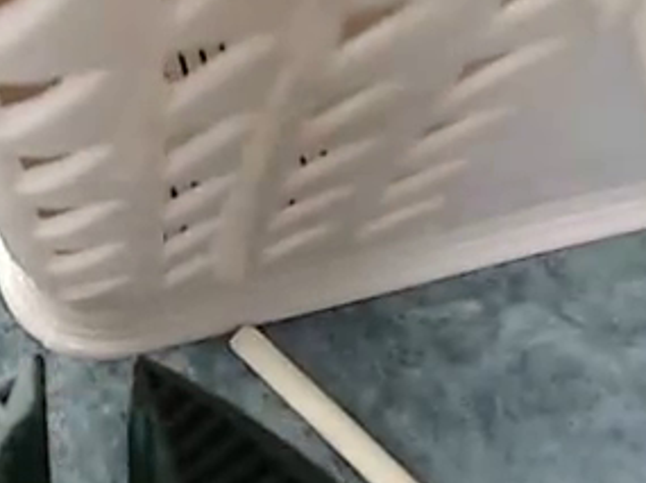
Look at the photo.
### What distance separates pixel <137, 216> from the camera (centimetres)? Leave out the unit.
12.1

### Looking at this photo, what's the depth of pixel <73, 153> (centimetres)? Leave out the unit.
10.1

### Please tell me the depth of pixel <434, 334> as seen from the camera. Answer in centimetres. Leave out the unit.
18.6

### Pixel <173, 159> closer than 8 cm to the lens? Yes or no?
no

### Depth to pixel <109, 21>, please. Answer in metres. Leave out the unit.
0.079

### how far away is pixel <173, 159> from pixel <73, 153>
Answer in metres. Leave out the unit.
0.012

